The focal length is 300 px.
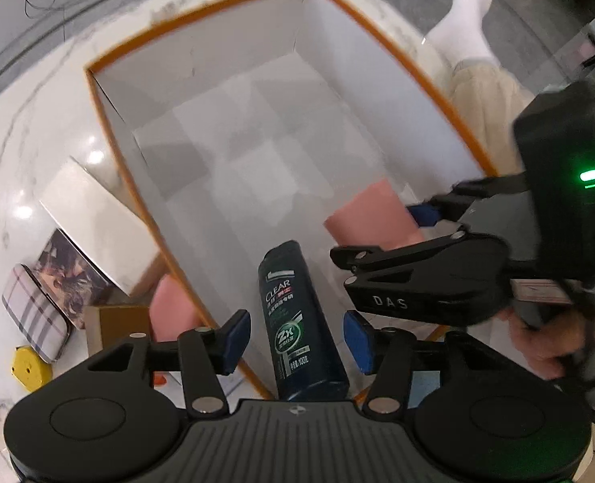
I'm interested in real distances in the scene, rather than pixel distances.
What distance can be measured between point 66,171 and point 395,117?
1.040 feet

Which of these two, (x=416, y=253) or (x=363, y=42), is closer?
(x=416, y=253)

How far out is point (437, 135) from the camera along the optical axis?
210 millimetres

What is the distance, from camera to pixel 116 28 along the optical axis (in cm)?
29.1

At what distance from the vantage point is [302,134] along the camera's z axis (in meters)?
0.287

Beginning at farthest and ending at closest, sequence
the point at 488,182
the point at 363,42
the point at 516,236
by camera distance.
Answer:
the point at 363,42 > the point at 488,182 > the point at 516,236

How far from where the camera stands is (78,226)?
219 millimetres

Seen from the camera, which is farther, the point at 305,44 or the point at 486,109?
the point at 305,44

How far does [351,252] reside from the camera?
7.58 inches

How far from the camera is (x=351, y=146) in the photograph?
0.953 feet

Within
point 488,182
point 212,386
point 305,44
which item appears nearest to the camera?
point 212,386

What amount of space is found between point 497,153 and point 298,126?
0.663ft

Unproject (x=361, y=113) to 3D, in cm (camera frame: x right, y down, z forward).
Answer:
(6.6, -13.2, 28.3)

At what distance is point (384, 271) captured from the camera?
0.143 m

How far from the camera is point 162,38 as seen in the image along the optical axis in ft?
0.599

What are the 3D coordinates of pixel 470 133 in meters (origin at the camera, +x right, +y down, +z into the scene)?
(0.124, -0.078, 0.180)

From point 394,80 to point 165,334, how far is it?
0.271 m

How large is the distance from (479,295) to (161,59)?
274 millimetres

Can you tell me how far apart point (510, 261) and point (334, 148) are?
8.79 inches

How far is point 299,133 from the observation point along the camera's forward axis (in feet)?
0.940

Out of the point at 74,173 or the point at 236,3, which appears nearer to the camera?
the point at 236,3

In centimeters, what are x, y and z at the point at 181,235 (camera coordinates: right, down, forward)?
(-10.4, -0.5, 25.6)

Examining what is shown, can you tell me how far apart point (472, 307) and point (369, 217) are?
0.345 feet
